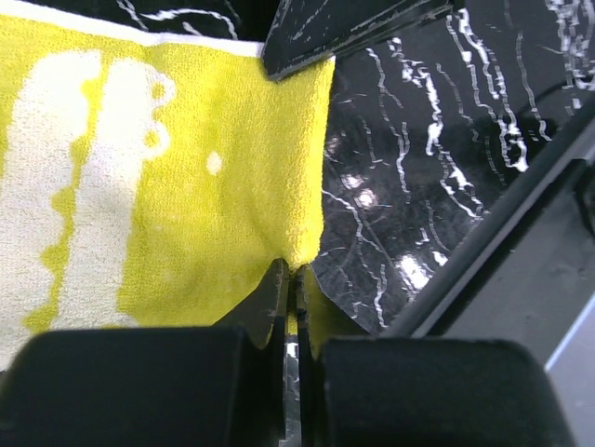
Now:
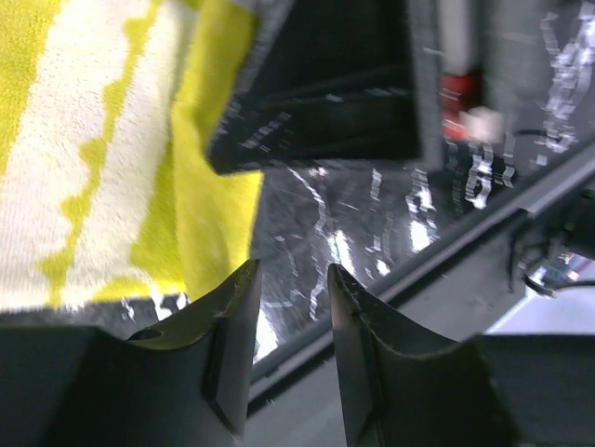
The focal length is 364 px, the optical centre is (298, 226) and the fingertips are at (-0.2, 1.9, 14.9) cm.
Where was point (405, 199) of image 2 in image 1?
[441, 184]
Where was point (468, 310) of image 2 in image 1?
[554, 281]
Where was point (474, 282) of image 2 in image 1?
[550, 250]
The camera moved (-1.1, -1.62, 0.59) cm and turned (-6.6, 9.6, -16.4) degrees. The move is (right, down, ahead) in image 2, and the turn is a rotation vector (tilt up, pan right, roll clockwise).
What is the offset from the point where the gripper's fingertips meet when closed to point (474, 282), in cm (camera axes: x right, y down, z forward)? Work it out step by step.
In image 1: (550, 250)
Lens distortion: small
Without the rotation = (550, 250) rotated by (6.6, -9.6, 16.4) degrees = (458, 263)
Parallax in y = 263 − 282 = -19 px
Pixels from centre = 263 − 226 = 37 px
Depth = (focal length × move down − pixels from centre × move ahead) / parallax = (364 × (-1.62) − 37 × 0.59) / (-19) = (-589.68 − 21.83) / (-19) = -611.51 / (-19) = 32.2 cm
Right of the camera = (x − centre x) × depth / focal length = (474 − 298) × 32.2 / 364 = 15.6 cm
Down from the camera = (y − centre y) × depth / focal length = (282 − 226) × 32.2 / 364 = 5.0 cm
From the fingertips = (right, down, depth) − fingertips = (15.6, 5.0, 32.2) − (-0.2, 1.9, 14.9) = (15.8, 3.1, 17.3) cm
Would the fingertips close on that exact spot? no
